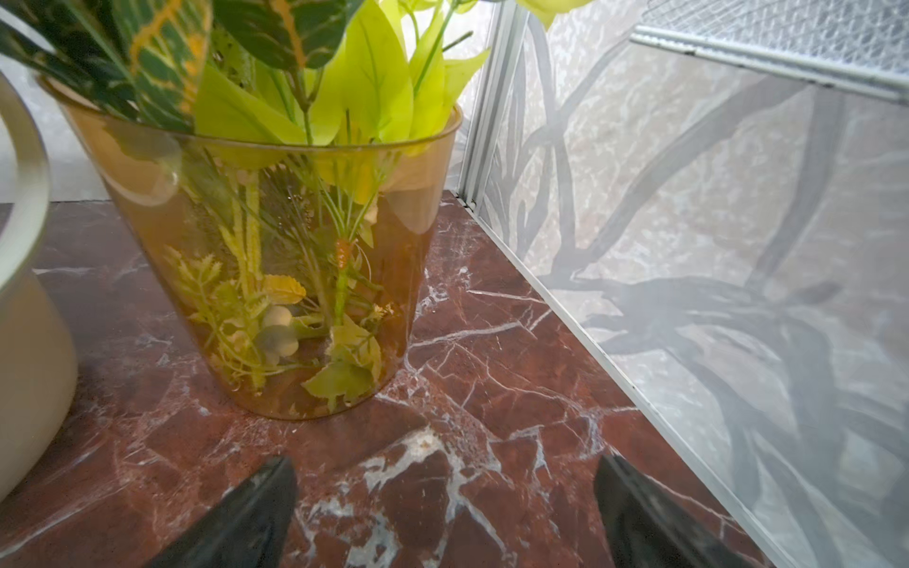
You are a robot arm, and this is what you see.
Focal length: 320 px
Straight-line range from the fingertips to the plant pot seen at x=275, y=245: 9.7 cm.
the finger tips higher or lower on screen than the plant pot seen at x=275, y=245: Lower.
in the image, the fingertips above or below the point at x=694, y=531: Above.
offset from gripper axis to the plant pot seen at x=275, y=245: Left 6.6 cm; up 4.6 cm.
